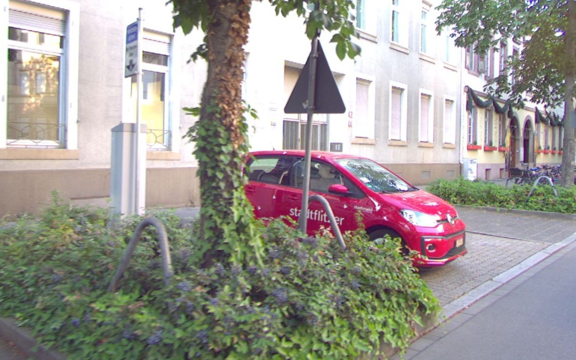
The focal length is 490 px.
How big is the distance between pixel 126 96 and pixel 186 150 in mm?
1848

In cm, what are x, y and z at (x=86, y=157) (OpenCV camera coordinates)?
(-379, -41, 883)

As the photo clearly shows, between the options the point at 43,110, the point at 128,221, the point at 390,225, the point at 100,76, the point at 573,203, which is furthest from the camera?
the point at 573,203

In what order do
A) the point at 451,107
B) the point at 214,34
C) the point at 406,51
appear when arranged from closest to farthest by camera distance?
the point at 214,34 → the point at 406,51 → the point at 451,107

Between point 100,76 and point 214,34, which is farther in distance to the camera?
point 100,76

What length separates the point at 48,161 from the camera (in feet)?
27.1

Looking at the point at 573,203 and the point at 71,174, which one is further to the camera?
the point at 573,203

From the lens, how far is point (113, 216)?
605cm

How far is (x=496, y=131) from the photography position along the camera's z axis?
27.2 m

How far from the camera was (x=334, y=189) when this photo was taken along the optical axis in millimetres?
6374

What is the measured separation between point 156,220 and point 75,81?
14.1 ft

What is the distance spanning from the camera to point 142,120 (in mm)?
6370

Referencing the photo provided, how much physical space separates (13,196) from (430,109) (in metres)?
17.1

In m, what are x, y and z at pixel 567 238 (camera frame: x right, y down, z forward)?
(5.07, 1.02, 9.46)

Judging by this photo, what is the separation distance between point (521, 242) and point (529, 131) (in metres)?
28.1

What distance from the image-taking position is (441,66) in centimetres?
2124

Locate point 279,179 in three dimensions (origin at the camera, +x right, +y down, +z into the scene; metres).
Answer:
(-0.14, -0.01, 7.57)

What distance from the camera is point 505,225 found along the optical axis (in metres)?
10.6

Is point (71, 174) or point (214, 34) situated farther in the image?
point (71, 174)

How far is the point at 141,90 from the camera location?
6.45 meters

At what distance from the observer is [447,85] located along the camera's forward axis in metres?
21.8

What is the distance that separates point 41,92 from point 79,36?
121 cm

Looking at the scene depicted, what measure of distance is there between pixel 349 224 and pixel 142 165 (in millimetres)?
2924
